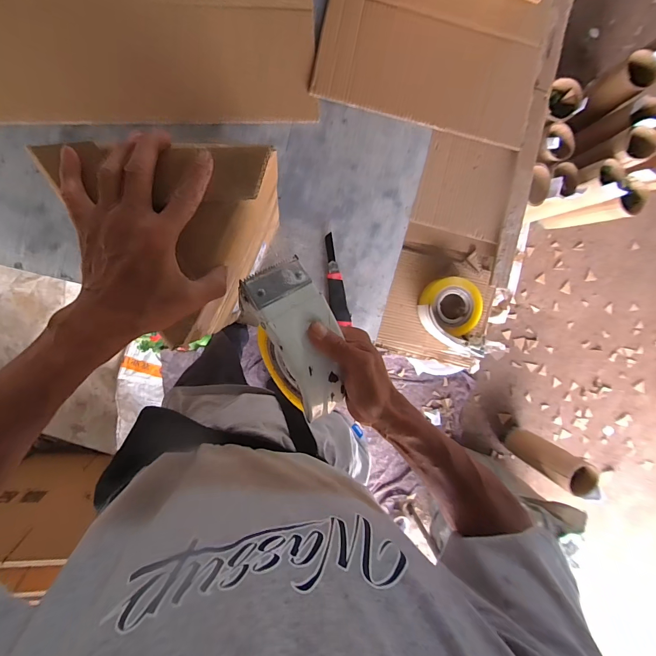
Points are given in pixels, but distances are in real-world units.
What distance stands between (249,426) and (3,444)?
0.28 m

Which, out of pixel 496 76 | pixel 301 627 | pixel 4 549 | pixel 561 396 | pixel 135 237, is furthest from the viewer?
pixel 561 396

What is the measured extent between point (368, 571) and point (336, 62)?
32.55 inches

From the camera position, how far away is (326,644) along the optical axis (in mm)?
188

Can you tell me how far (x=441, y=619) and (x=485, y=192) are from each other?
759 mm

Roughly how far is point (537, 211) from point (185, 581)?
1.81 metres

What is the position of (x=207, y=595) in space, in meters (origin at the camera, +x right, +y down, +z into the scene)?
(-0.073, 0.162, 0.212)

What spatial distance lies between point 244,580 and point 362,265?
1.981 feet

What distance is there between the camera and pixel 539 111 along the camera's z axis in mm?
749

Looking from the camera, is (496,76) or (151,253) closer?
(151,253)

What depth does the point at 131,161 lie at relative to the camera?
0.969 ft

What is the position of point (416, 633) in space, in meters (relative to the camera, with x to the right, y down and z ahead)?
(0.054, 0.184, 0.212)

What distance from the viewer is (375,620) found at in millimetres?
210

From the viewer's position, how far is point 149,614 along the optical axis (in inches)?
7.99

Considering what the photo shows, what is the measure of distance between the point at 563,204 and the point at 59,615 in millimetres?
1789

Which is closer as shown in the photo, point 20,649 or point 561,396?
point 20,649

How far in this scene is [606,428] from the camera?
71.22 inches

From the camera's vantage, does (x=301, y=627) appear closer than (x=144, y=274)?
Yes

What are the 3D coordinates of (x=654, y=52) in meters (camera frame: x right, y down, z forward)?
(1.211, -1.021, 1.302)

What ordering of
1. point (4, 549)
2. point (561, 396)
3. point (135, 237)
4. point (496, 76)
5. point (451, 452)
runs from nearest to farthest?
point (135, 237) < point (451, 452) < point (496, 76) < point (4, 549) < point (561, 396)

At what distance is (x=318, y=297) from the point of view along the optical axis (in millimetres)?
350

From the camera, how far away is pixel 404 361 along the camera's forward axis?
5.080ft

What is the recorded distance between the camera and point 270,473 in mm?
367
